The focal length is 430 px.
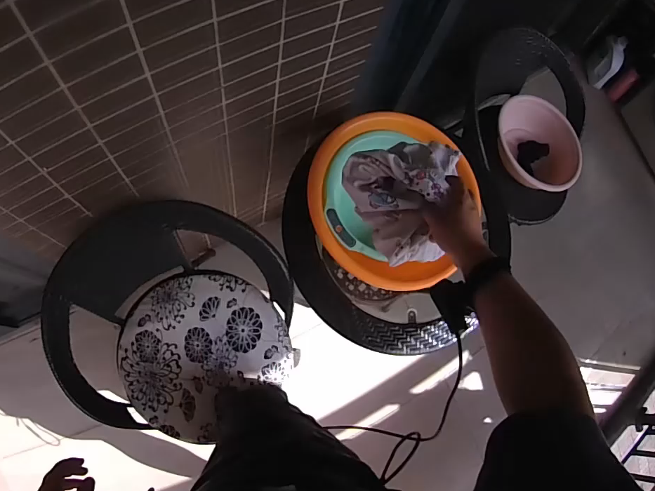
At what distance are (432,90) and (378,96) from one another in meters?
0.15

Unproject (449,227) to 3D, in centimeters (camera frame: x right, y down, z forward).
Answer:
(16.3, -2.0, 55.8)

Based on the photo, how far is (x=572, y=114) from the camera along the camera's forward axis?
1180 mm

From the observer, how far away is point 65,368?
74.2 cm

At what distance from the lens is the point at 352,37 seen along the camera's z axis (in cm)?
65.6

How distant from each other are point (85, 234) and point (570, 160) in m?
1.34

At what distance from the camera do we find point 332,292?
0.88m

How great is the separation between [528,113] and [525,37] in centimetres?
24.7

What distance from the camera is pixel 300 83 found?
0.71 m

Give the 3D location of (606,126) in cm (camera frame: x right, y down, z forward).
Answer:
(148.6, -53.1, 181.8)

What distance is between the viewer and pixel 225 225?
83.2cm

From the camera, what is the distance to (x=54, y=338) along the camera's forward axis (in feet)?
2.32

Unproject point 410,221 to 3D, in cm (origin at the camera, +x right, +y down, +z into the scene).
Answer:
(12.3, -3.3, 62.5)

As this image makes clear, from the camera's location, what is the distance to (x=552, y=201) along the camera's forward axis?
1.33 meters

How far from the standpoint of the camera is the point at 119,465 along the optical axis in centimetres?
114.3

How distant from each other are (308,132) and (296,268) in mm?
305
